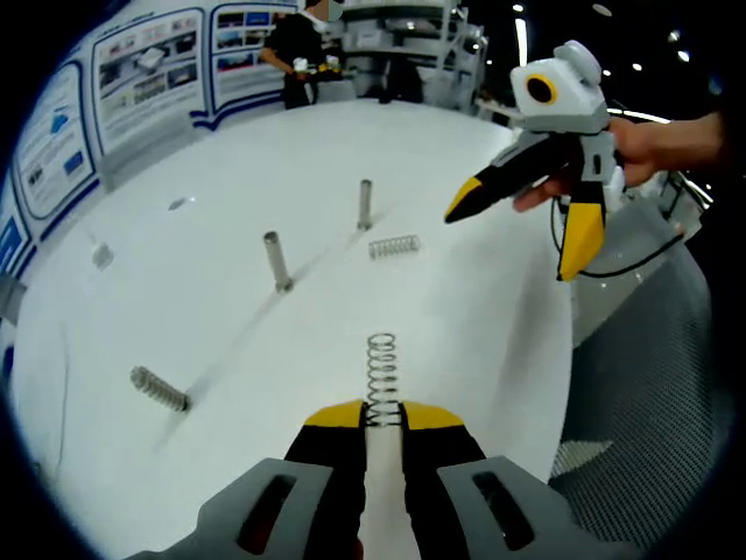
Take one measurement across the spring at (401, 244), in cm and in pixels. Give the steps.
Physical size ≈ 5.4 cm
Edge pixels: (370, 251), (419, 241)
Size in the image = √((419 - 370)² + (251 - 241)²) = 50 px
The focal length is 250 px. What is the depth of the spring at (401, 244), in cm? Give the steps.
Distance from the camera = focal length · physical size / size in the image = 250 · 5.4 / 50 = 27.0 cm
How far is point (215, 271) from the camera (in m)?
0.220
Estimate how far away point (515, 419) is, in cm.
14.5
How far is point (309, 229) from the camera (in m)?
0.272
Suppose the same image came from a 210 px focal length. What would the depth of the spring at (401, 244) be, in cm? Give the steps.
Distance from the camera = focal length · physical size / size in the image = 210 · 5.4 / 50 = 22.7 cm
